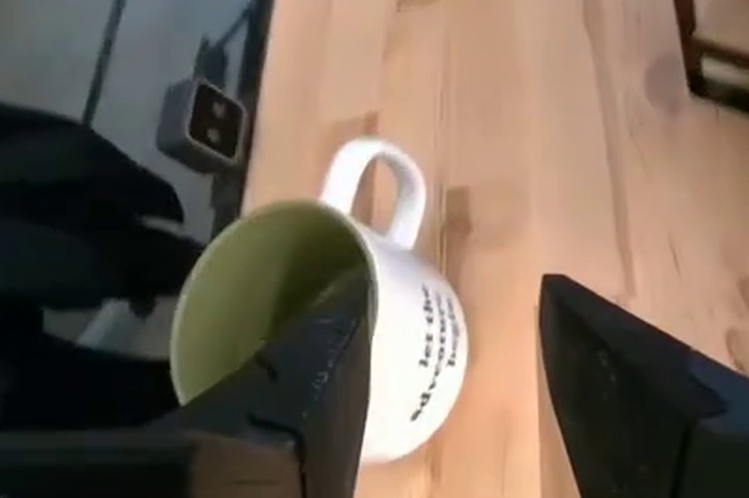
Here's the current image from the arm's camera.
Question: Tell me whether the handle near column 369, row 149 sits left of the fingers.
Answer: Yes.

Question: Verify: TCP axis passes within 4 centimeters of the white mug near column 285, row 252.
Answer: No.

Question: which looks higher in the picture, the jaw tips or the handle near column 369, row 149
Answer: The handle near column 369, row 149.

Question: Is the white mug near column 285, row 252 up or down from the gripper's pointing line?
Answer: down

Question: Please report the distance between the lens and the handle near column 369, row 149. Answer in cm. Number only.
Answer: 25.6

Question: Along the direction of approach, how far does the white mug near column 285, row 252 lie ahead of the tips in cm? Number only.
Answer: 15.2

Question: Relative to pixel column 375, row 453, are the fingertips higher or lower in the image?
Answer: Higher.

